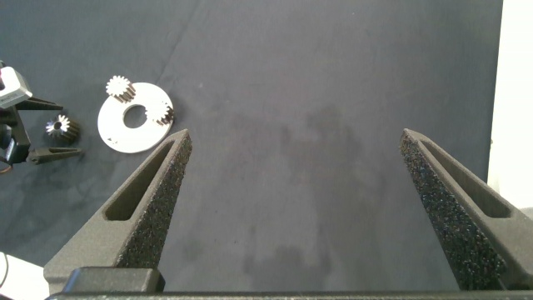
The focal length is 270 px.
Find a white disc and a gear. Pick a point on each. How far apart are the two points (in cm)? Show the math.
White disc: pixel (128, 140), depth ≈ 48.6 cm
Gear: pixel (119, 87), depth ≈ 48.2 cm
Offset across the image ≈ 9.5 cm
Depth offset = 48.6 − 48.2 = 0.4 cm
Total distance = √(offset across the image² + depth offset²) = √(9.5² + 0.4²) = 9.5 cm
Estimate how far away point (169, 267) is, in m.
0.42
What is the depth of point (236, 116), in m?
0.50
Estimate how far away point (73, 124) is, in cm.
49.3
